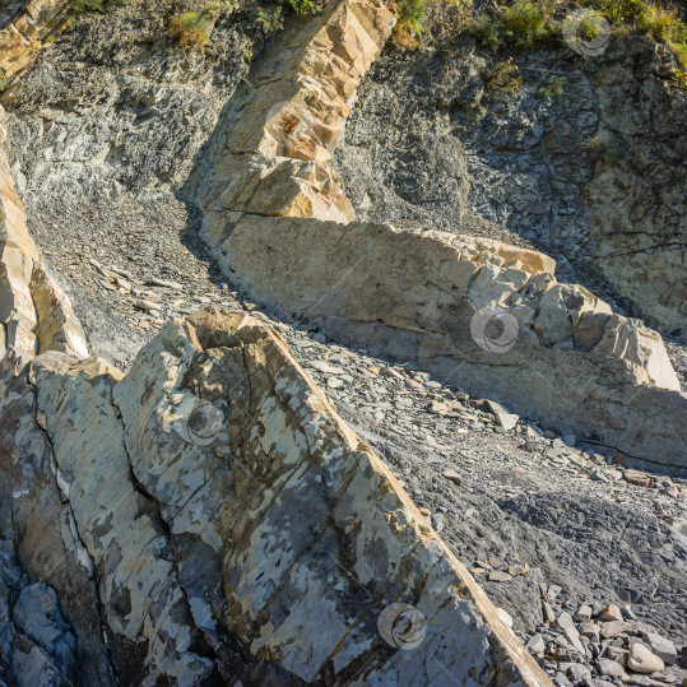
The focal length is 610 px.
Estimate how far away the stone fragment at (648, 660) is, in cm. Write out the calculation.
Edge pixels: (626, 662), (664, 662)
Physical size ≈ 23.0 cm
Size in pixels = 664 - 626 = 38 px
Depth = focal length · physical size / size in pixels = 610 · 23.0 / 38 = 369.2 cm
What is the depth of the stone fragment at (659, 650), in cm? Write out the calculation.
Edge pixels: (643, 631), (676, 660)
Physical size ≈ 28.4 cm
Size in pixels = √((676 - 643)² + (660 - 631)²) = 44 px
Depth = focal length · physical size / size in pixels = 610 · 28.4 / 44 = 393.7 cm
